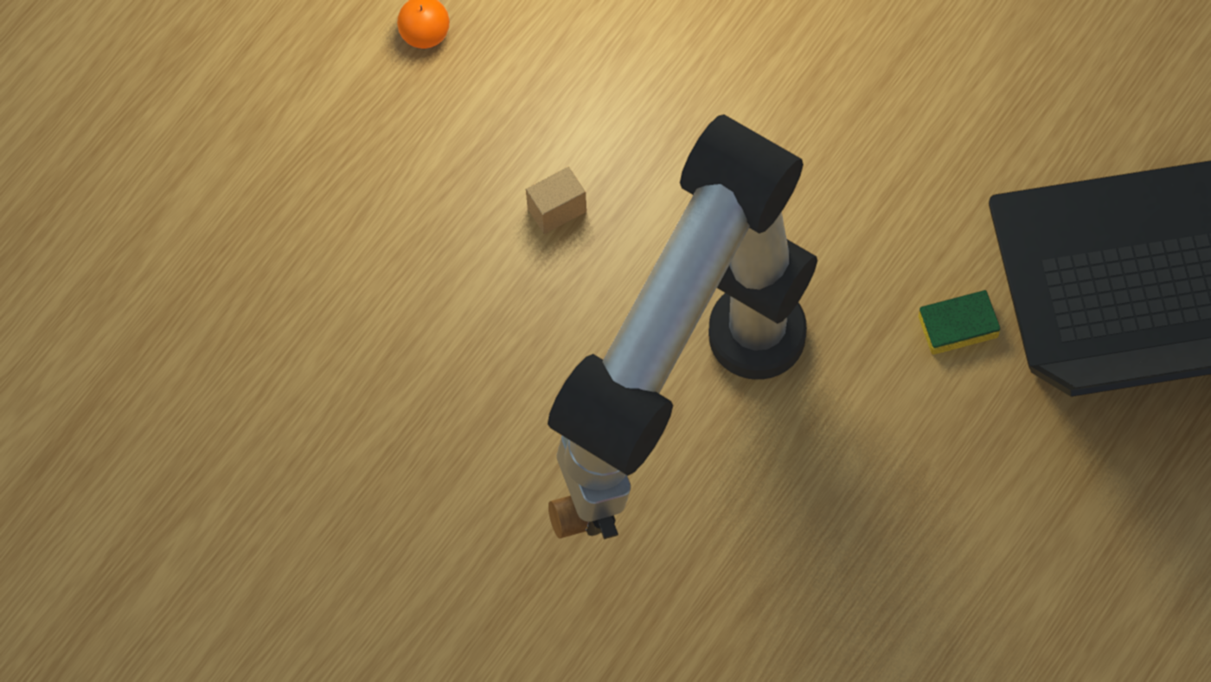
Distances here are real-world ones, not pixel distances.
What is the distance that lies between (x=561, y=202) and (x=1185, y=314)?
0.77m

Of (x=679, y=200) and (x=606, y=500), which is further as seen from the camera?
(x=679, y=200)

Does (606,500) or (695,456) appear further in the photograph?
(695,456)

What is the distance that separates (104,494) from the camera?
11.708 ft

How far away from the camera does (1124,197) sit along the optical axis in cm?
369.4

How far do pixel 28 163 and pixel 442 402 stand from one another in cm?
61.9

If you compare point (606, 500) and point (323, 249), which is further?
point (323, 249)

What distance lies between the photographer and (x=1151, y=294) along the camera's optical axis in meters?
3.64

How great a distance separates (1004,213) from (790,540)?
0.50 meters

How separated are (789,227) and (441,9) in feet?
1.70

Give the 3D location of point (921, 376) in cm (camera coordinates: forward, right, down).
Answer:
(361.3, 38.0, 4.2)

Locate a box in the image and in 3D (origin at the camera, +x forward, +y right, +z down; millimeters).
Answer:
(556, 200), at (3660, -60, -171)

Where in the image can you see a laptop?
(1111, 277)

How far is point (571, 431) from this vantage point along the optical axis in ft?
10.14

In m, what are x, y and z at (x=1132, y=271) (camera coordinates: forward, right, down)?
(3.651, 0.640, -0.085)

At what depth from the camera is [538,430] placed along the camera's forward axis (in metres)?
3.59

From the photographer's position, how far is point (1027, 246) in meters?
3.67

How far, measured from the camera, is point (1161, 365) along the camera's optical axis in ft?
11.34

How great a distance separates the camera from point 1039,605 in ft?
11.45
